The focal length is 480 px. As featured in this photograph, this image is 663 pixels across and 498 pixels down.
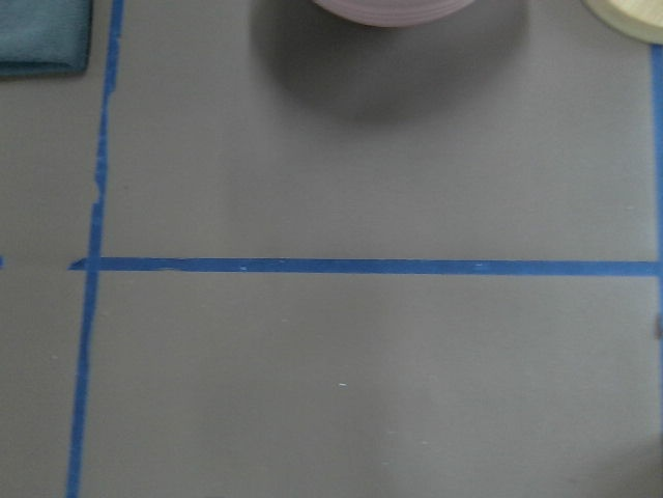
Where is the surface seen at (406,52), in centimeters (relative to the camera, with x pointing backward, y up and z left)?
(-34.8, 14.2, -5.4)

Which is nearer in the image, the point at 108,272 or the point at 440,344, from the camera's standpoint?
the point at 440,344

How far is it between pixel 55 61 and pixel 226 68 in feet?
0.424

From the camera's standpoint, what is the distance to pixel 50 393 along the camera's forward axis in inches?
13.54

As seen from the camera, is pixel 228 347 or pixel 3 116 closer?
pixel 228 347

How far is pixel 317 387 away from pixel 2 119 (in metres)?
0.317

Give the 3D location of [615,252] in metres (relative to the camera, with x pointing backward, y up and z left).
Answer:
(-0.322, -0.004, -0.190)

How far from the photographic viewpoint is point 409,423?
1.055 feet

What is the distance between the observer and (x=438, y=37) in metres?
0.348

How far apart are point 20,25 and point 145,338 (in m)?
0.258

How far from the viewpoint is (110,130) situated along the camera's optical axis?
362 mm

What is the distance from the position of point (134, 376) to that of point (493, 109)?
1.040 feet

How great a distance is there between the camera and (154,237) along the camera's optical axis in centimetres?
35.0

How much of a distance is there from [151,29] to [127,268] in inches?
7.23

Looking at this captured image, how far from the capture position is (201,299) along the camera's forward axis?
342 millimetres

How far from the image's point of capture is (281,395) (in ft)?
1.084

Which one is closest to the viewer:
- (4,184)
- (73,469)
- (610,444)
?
(610,444)

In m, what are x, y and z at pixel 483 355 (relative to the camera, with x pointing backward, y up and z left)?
(-0.322, -0.073, -0.101)

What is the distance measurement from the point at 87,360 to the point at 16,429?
0.072m

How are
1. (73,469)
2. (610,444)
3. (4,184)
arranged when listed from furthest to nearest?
(4,184)
(73,469)
(610,444)

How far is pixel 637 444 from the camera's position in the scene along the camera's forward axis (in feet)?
1.011

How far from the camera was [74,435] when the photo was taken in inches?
13.36

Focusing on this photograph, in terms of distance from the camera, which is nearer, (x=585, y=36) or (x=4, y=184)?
(x=585, y=36)
